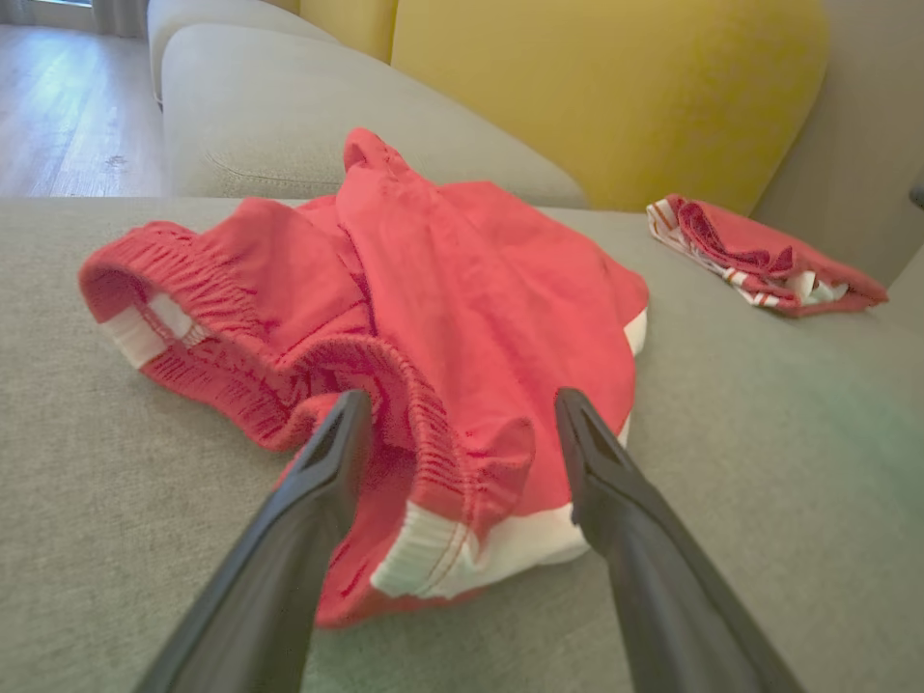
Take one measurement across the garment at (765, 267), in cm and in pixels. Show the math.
Physical span ≈ 22.5 cm
Opposite edges: (649, 219), (864, 308)
Span in pixels = √((864 − 649)² + (308 − 219)²) = 233 px
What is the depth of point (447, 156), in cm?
62.5
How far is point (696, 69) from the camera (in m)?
0.633
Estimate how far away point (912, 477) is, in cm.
25.2
